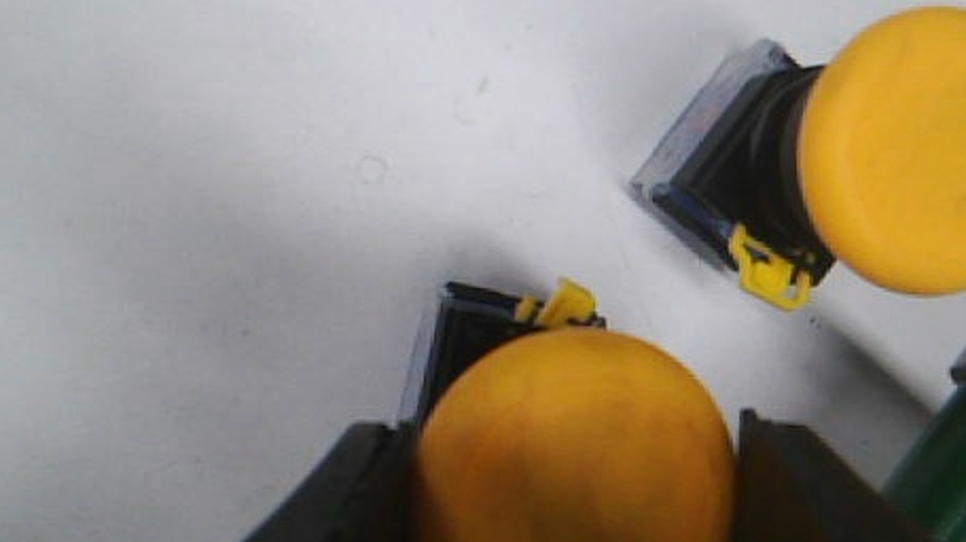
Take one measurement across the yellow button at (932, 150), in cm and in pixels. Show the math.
Real size: about 3.8 cm
Endpoints: (932, 7), (932, 293)
Size in pixels = 293 - 7 = 286 px
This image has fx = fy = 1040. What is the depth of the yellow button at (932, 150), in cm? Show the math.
Distance = focal length * real size / size in pixels = 1040 * 3.8 / 286 = 13.8 cm
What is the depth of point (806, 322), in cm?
21.5
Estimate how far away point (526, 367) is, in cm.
12.0
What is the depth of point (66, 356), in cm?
18.0
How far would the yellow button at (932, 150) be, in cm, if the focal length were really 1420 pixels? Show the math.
Distance = focal length * real size / size in pixels = 1420 * 3.8 / 286 = 18.9 cm
